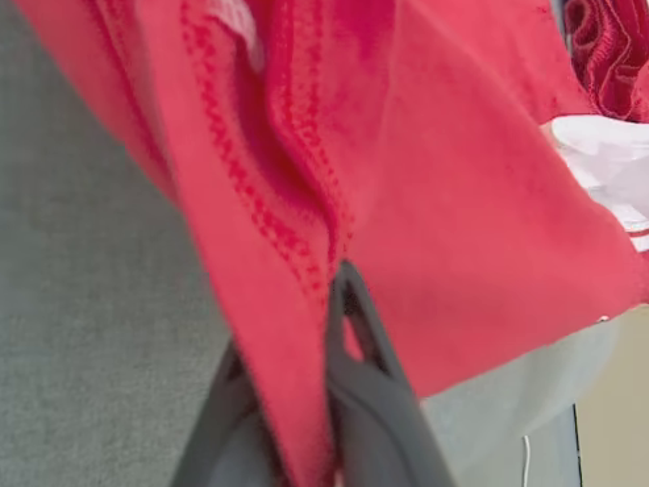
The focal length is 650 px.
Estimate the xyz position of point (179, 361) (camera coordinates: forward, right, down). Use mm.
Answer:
(186, -41, 33)

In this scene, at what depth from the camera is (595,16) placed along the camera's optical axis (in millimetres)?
484

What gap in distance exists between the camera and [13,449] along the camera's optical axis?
0.15 meters

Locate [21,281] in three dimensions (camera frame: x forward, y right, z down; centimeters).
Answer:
(14.9, -7.1, 0.9)

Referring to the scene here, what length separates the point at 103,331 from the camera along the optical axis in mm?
167

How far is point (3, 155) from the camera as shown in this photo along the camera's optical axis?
0.14 meters

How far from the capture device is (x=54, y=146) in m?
0.15

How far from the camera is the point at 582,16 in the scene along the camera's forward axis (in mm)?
492

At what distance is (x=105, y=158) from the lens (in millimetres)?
163

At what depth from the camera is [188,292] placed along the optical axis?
18.7 cm

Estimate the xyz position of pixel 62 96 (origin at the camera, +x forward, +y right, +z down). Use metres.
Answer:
(0.152, -0.064, -0.036)

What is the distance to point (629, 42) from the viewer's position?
474mm
